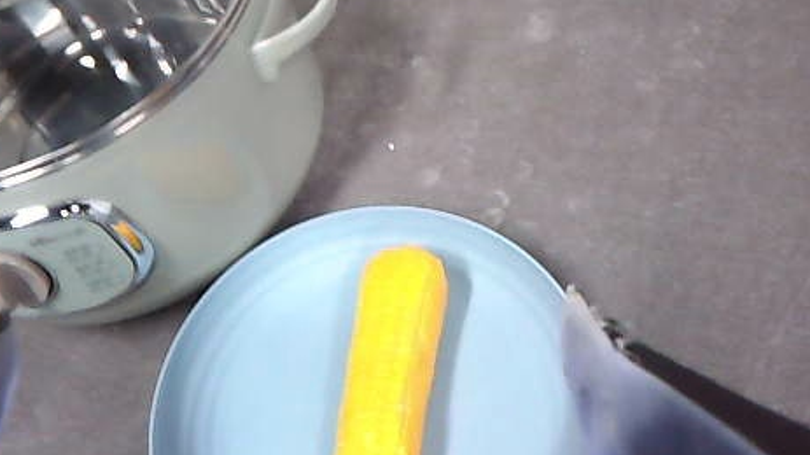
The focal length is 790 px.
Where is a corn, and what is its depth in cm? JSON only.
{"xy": [391, 394], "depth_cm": 32.8}
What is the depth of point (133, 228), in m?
0.362
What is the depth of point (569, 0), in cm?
49.7
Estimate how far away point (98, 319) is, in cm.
40.8
